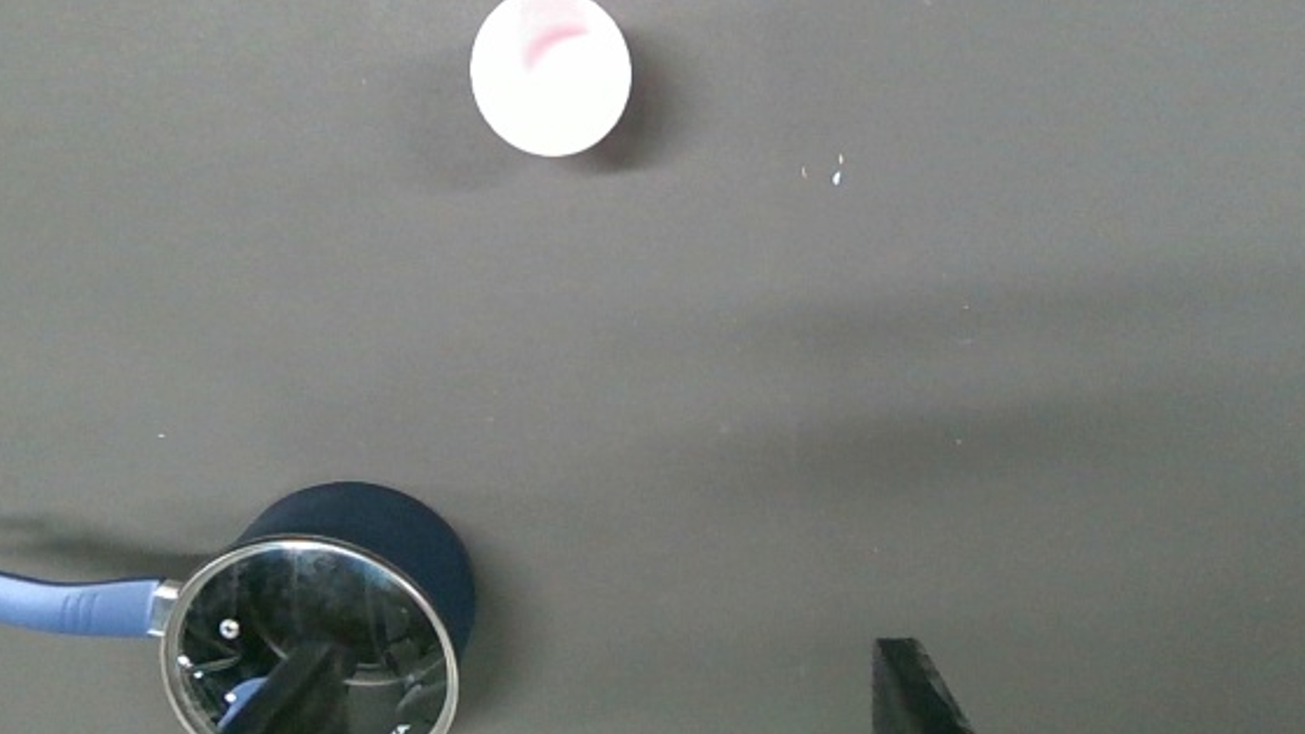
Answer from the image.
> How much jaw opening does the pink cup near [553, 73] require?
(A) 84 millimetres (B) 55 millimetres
A
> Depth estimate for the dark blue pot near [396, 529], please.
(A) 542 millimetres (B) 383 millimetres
A
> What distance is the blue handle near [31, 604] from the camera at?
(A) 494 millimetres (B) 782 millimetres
A
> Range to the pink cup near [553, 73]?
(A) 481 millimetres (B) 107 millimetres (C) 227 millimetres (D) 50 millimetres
A
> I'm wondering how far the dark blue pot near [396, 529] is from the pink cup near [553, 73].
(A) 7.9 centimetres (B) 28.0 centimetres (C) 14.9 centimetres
B
